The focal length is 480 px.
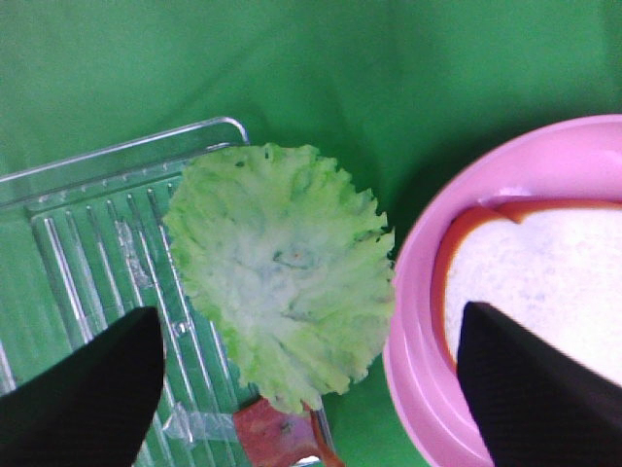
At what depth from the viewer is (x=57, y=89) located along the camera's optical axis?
24.5 centimetres

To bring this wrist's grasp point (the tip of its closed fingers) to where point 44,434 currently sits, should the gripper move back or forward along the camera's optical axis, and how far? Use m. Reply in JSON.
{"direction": "back", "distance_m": 0.052}

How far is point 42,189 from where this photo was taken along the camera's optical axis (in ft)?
0.821

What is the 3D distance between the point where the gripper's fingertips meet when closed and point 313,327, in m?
0.084

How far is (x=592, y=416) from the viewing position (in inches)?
2.78

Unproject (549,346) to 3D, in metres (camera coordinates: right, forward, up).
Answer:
(0.047, 0.096, -0.027)

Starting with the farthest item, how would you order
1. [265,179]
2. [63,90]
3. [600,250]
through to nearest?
[63,90] > [600,250] > [265,179]

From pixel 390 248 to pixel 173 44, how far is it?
0.148m

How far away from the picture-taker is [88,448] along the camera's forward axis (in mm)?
83

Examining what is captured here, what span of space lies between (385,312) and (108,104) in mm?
172

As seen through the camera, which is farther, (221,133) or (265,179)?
(221,133)

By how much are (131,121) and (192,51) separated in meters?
0.048

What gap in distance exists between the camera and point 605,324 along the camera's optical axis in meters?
0.231

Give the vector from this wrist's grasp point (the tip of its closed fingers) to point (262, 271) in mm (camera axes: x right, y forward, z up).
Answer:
(-19, 80, 7)

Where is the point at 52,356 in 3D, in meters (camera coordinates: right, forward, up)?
(-0.138, 0.261, -0.078)

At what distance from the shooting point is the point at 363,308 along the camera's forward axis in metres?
0.207

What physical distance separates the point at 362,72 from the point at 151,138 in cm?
11.3

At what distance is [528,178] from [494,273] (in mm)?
50

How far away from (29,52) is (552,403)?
0.880 ft

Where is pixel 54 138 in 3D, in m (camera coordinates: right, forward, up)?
(-0.130, 0.248, 0.038)

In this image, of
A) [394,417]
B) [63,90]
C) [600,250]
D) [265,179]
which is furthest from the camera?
[394,417]

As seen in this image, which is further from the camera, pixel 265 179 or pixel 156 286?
pixel 156 286

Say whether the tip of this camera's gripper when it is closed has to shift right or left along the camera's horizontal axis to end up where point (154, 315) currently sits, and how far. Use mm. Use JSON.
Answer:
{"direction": "left", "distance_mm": 36}

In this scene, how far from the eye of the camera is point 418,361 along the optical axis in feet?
0.816

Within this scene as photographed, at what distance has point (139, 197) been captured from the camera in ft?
0.822

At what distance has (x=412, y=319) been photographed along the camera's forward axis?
244 millimetres

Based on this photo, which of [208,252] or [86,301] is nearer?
[208,252]
